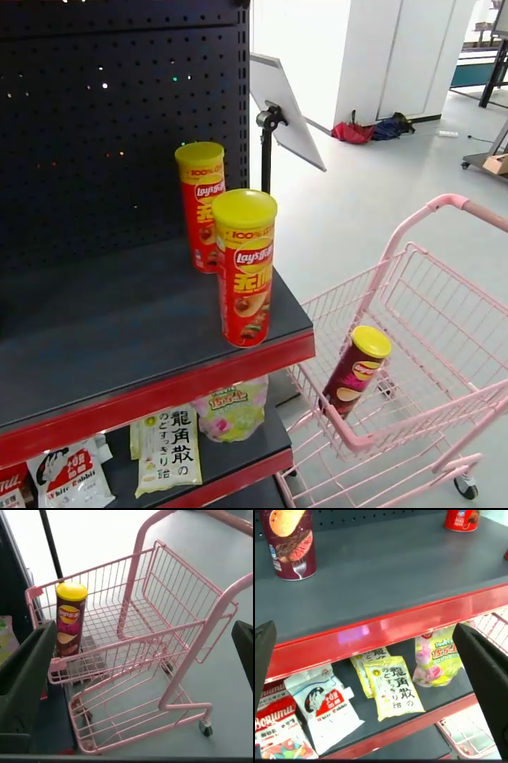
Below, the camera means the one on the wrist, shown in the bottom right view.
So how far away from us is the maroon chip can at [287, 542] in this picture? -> 29.4 cm
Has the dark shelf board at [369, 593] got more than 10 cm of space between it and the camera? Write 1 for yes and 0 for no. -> 1
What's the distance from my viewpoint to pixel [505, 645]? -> 67.8 cm
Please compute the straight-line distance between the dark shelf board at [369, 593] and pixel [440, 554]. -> 17.8 cm
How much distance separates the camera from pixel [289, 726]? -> 54.0 cm
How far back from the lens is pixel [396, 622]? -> 30.0 cm
